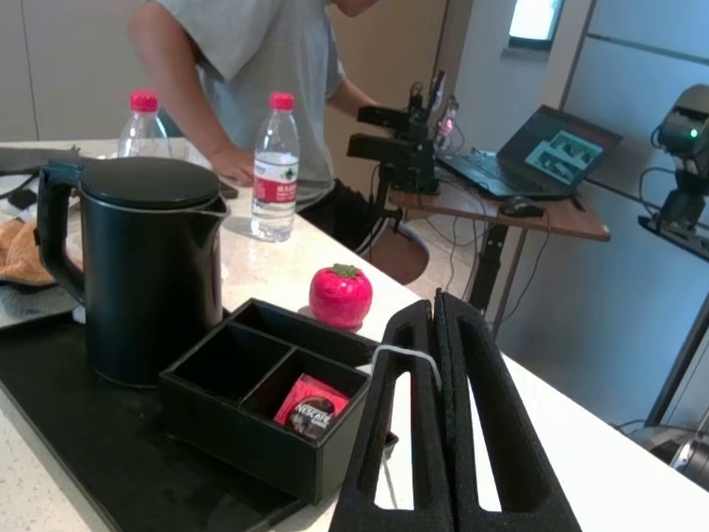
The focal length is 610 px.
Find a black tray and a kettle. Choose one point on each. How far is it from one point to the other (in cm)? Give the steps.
Black tray: at (183, 507), depth ≈ 46.8 cm
Kettle: at (153, 208), depth ≈ 49.7 cm
Offset across the image ≈ 24.0 cm
Depth offset = 49.7 − 46.8 = 2.9 cm
Straight-line distance = √(offset across the image² + depth offset²) = √(24.0² + 2.9²) = 24.2 cm
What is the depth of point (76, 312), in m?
0.640
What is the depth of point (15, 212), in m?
0.875
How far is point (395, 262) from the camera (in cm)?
158.8
